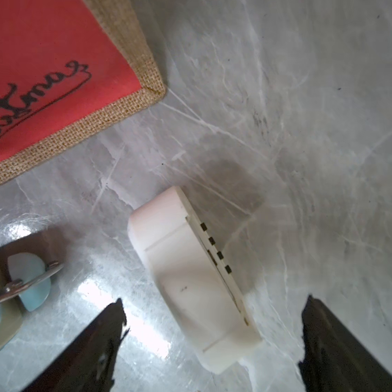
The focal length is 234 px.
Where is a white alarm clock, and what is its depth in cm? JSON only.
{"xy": [189, 278], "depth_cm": 11.2}
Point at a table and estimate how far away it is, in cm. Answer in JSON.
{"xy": [381, 156], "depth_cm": 17.0}
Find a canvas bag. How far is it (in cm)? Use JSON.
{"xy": [2, 65], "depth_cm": 9.0}
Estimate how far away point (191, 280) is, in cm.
11.2
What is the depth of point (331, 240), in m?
0.17
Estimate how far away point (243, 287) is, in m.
0.17
